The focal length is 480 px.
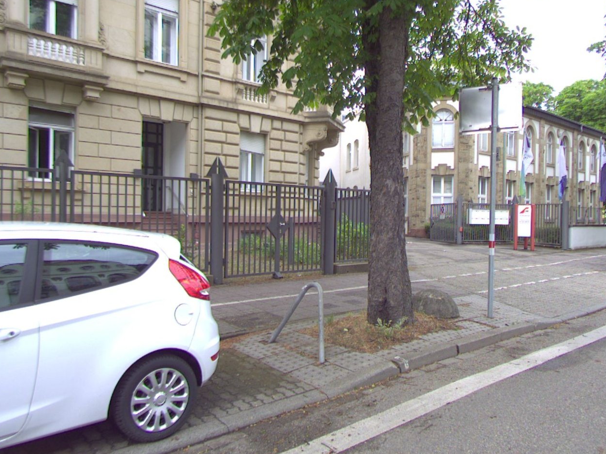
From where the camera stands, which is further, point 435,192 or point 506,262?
point 435,192

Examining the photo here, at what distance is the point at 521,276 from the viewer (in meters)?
11.8

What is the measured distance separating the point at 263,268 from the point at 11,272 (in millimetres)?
8391

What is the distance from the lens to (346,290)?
8.97 m

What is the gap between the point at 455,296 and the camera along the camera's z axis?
8.78m

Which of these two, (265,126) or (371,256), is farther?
(265,126)

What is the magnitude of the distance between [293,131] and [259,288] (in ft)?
32.2

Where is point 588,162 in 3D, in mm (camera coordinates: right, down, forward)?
(21695, -4728, 35958)

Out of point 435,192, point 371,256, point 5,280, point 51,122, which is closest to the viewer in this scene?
point 5,280

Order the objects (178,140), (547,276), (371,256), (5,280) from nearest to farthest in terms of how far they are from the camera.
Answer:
(5,280)
(371,256)
(547,276)
(178,140)

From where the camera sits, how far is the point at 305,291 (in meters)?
8.70

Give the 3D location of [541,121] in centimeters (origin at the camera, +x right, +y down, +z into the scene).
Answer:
(1551, -662, 3071)

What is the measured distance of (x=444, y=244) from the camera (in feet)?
66.8

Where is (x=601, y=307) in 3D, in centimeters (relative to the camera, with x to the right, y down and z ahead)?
(530, 137, 843)

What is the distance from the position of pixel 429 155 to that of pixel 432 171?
0.84 m

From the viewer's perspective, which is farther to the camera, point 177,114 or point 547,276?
point 177,114

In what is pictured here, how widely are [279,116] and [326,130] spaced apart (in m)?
2.98

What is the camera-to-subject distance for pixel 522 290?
9.81 meters

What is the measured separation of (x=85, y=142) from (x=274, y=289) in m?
7.67

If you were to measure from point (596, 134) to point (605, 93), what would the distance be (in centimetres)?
2012

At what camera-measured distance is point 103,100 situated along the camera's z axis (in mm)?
13447

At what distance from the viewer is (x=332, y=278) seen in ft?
33.9

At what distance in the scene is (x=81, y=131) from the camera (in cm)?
1313
